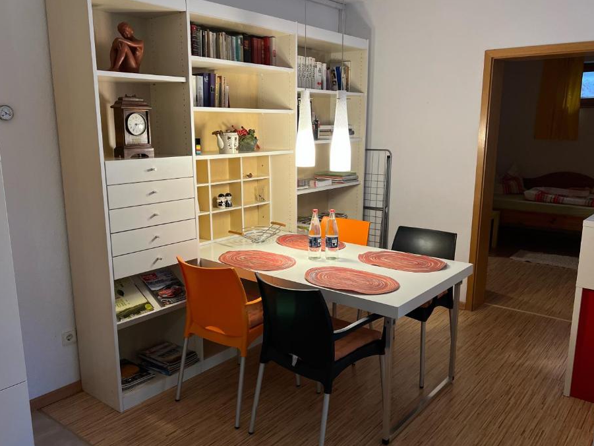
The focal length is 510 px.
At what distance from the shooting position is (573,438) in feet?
8.43

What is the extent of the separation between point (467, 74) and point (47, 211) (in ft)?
10.6

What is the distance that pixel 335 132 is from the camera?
2.79 meters

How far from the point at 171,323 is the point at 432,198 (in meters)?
2.46

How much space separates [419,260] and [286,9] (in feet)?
7.76

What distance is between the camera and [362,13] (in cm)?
462

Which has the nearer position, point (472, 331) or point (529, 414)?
point (529, 414)

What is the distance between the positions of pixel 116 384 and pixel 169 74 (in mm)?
1797

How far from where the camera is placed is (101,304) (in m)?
2.74

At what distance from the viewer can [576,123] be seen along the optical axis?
7.11 meters

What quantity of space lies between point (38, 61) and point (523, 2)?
3298mm

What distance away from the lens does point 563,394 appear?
298 centimetres

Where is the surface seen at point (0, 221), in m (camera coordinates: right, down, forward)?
(-1.22, -0.01, 2.10)

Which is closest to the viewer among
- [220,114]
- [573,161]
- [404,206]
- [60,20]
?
[60,20]

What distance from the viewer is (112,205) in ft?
8.60

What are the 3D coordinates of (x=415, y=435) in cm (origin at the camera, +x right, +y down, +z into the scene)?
(60, 109, 260)

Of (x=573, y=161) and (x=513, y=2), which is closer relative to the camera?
(x=513, y=2)

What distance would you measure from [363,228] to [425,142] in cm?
128

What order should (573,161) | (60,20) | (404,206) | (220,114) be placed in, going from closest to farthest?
(60,20) < (220,114) < (404,206) < (573,161)

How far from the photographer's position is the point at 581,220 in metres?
6.30

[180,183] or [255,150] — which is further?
[255,150]

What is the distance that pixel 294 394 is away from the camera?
2.98 m

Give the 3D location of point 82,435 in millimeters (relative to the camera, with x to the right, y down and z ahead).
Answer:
(-1104, 1092, 2602)
